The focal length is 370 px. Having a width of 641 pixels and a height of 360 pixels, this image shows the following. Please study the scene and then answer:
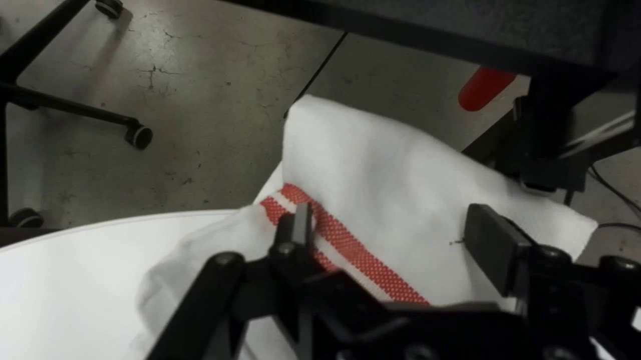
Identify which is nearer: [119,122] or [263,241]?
[263,241]

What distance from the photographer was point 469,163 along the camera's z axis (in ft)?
0.572

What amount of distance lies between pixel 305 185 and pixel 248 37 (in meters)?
0.951

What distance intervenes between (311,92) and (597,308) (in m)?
0.925

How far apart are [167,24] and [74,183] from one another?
51.2 centimetres

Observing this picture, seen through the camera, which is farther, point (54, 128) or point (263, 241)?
point (54, 128)

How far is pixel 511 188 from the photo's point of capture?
0.166 m

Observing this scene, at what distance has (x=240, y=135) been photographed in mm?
975

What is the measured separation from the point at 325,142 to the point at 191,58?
973mm

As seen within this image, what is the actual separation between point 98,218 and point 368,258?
3.326 ft

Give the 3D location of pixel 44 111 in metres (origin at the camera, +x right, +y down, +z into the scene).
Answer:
(-0.779, -0.197, 1.038)

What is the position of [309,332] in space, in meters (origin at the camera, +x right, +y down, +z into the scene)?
(-0.003, 0.042, 0.101)

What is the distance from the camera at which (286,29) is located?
3.345 feet

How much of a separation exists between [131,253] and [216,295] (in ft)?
0.425

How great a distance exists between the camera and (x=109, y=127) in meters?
1.009

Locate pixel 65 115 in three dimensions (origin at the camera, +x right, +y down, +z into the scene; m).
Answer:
(-0.716, -0.184, 1.030)

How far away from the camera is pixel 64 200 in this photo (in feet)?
3.266

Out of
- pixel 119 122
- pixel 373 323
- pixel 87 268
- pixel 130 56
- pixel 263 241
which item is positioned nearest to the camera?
pixel 373 323

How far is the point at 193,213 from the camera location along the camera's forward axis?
0.666 feet

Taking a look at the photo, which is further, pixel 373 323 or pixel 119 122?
pixel 119 122

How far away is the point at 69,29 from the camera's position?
107.2 cm

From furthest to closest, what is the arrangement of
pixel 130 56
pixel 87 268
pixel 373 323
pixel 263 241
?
pixel 130 56 > pixel 87 268 > pixel 263 241 > pixel 373 323

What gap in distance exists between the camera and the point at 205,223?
0.201 metres
